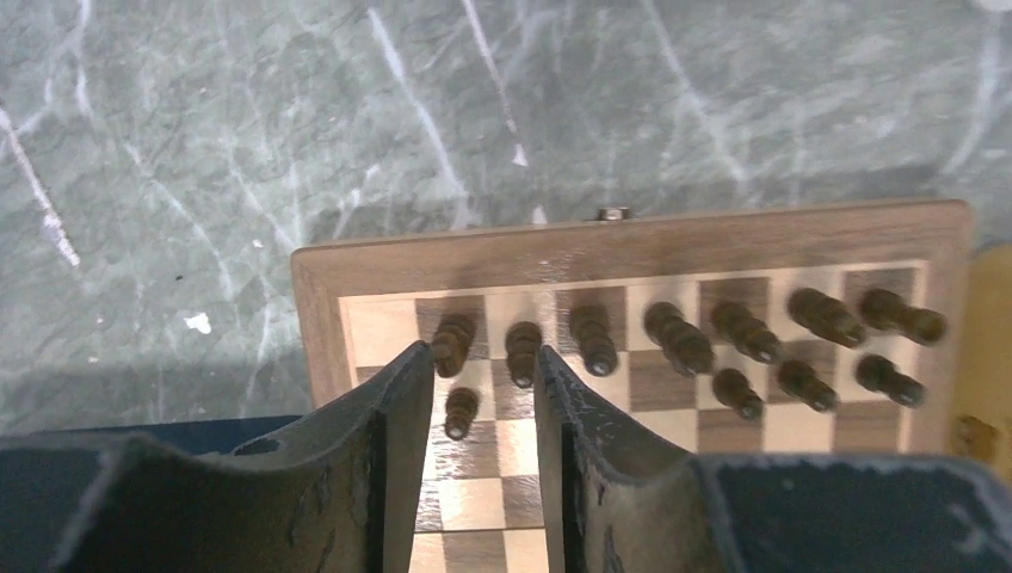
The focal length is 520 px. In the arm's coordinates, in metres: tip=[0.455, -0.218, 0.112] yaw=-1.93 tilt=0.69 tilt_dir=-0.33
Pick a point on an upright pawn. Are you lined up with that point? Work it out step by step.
Upright pawn: at (460, 412)
Going straight down, the gripper lands at: (496, 295)
Error right in the image ≈ -0.014 m
Error up in the image ≈ -0.048 m
Image right, in the arm's axes = (cos(yaw), sin(yaw)) = (cos(-1.93), sin(-1.93)) = (-0.352, -0.936)
Image up, in the arm's axes = (-sin(yaw), cos(yaw)) = (0.936, -0.352)
Move = error right · image right + error up · image up = -0.014 · (-0.352, -0.936) + (-0.048) · (0.936, -0.352) = (-0.040, 0.030) m
New position = tip + move = (0.455, -0.218) + (-0.040, 0.030) = (0.415, -0.188) m
Length of the move = √((-0.040)² + 0.030²) = 0.050 m
Lined up (within 0.02 m)? 0.050 ≥ 0.02, so no
